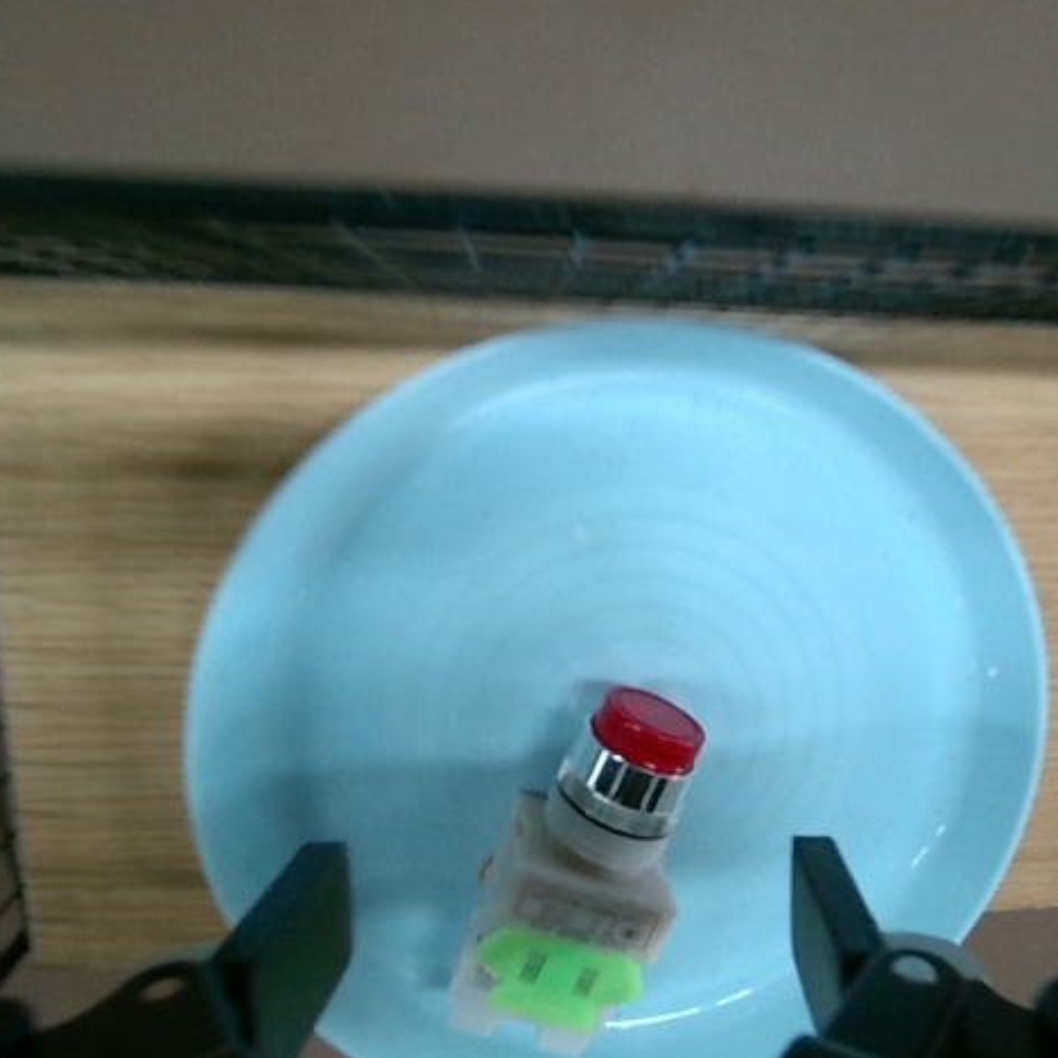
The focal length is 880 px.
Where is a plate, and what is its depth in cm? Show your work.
Location: (622, 530)
Endpoints: (188, 696), (1047, 696)
Size in the image = 1047 − 188 = 859 px
Real size ≈ 19.3 cm
Depth = focal length × real size / size in the image = 880 × 19.3 / 859 = 19.8 cm
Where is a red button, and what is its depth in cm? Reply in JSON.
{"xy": [588, 869], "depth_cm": 18.5}
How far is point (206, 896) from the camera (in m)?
0.21
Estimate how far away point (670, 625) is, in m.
0.21
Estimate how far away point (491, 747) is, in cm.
20.4
